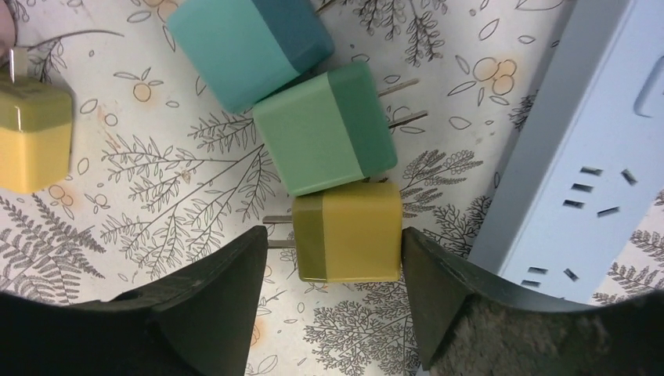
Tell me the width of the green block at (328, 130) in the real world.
4.4 cm

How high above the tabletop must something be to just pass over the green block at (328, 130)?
2.7 cm

